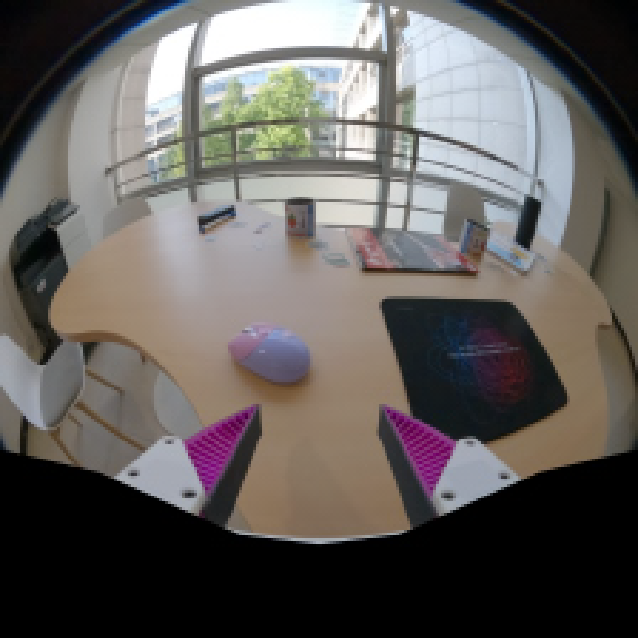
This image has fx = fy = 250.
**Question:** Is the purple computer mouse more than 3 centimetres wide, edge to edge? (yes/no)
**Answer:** yes

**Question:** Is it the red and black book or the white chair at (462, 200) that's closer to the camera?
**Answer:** the red and black book

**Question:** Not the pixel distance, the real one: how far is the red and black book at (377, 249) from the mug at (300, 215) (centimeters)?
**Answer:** 18 centimetres

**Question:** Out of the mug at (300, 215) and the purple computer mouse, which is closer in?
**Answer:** the purple computer mouse

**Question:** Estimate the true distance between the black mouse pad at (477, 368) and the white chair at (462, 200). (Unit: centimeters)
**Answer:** 145 centimetres

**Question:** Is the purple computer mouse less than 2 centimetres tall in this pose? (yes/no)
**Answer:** no

